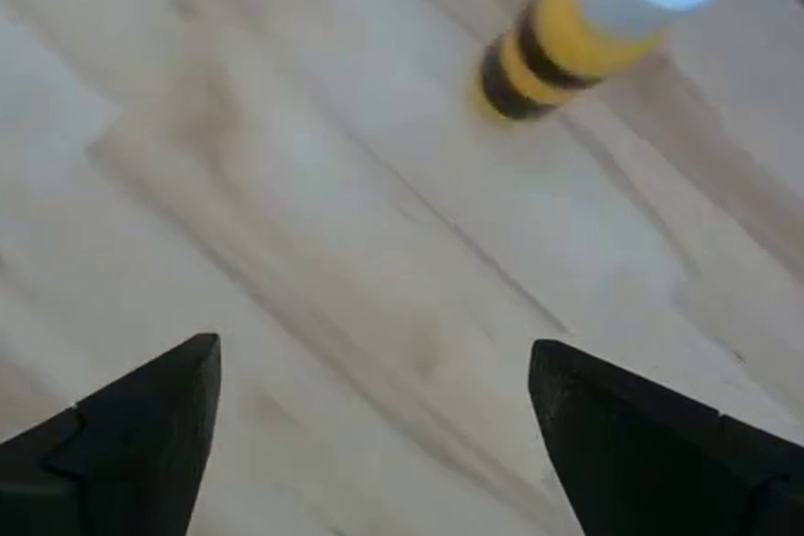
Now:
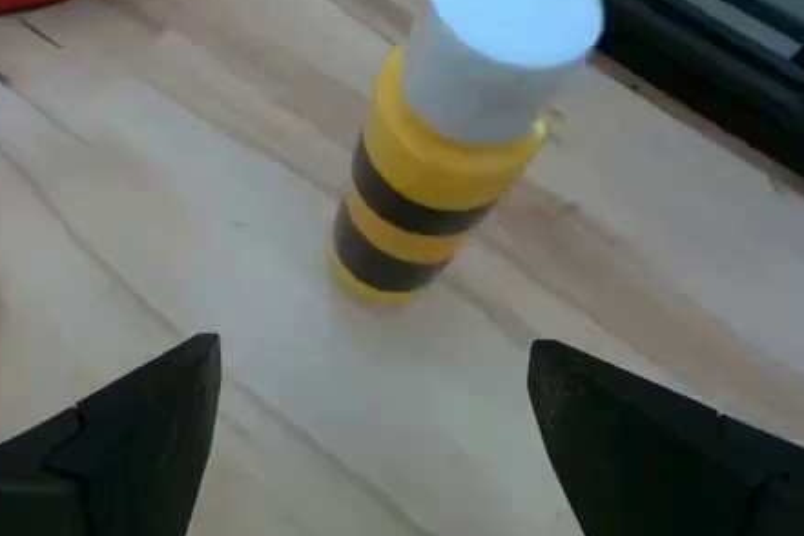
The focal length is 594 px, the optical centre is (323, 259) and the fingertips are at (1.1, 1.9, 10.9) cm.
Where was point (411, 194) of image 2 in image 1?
[557, 60]
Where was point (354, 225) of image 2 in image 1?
[502, 69]
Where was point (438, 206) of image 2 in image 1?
[572, 71]
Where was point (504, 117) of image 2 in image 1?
[641, 30]
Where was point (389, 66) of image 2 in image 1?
out of view
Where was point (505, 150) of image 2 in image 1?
[634, 44]
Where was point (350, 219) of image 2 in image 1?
[500, 64]
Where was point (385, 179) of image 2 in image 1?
[540, 46]
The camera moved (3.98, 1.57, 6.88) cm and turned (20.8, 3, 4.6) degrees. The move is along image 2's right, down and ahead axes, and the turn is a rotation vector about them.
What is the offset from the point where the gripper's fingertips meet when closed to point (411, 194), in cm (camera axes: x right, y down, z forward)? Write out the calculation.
In image 1: (557, 60)
Lens distortion: small
Corrected for the turn = (557, 60) rotated by (-20.8, -3, -4.6) degrees = (503, 269)
Shift in x = 503 - 411 = 92 px
Pixels from centre = 503 - 323 = 180 px
Depth = (focal length * move right - pixels from centre * move ahead) / shift = (594 * 3.98 - 180 * 6.88) / 92 = (2364.12 - 1238.4) / 92 = 1125.72 / 92 = 12.2 cm
Right of the camera = (x - centre x) * depth / focal length = (411 - 323) * 12.2 / 594 = 1.8 cm
Down from the camera = (y - centre y) * depth / focal length = (194 - 259) * 12.2 / 594 = -1.3 cm
Offset = (right, down, depth) - fingertips = (1.8, -1.3, 12.2) - (1.1, 1.9, 10.9) = (0.7, -3.2, 1.3) cm
If I closed now, would that point be between the fingertips? no
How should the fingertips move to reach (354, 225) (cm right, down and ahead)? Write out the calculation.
In image 1: (502, 69)
Lens distortion: small
Corrected for the turn = (502, 69) rotated by (-20.8, -3, -4.6) degrees = (454, 280)
Shift in x = 454 - 354 = 100 px
Pixels from centre = 454 - 323 = 131 px
Depth = (focal length * move right - pixels from centre * move ahead) / shift = (594 * 3.98 - 131 * 6.88) / 100 = (2364.12 - 901.28) / 100 = 1462.84 / 100 = 14.6 cm
Right of the camera = (x - centre x) * depth / focal length = (354 - 323) * 14.6 / 594 = 0.8 cm
Down from the camera = (y - centre y) * depth / focal length = (225 - 259) * 14.6 / 594 = -0.8 cm
Offset = (right, down, depth) - fingertips = (0.8, -0.8, 14.6) - (1.1, 1.9, 10.9) = (-0.3, -2.7, 3.7) cm
If I closed now, would that point be between the fingertips? no
